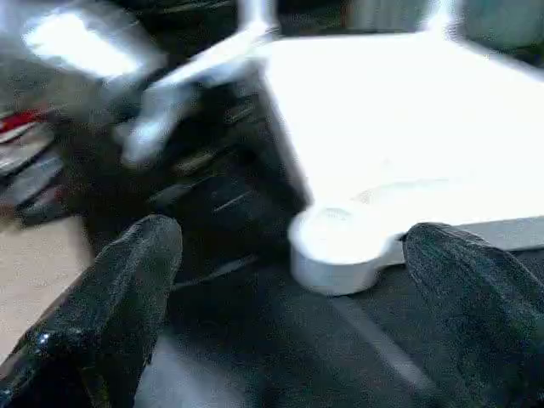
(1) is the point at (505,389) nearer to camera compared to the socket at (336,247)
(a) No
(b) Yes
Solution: (b)
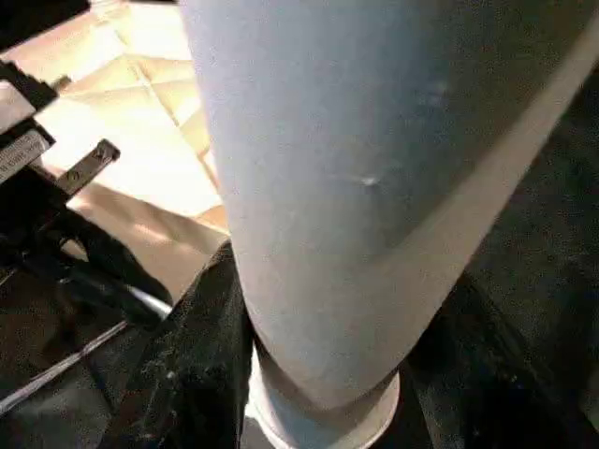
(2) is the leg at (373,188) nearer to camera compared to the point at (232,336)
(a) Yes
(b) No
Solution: (a)
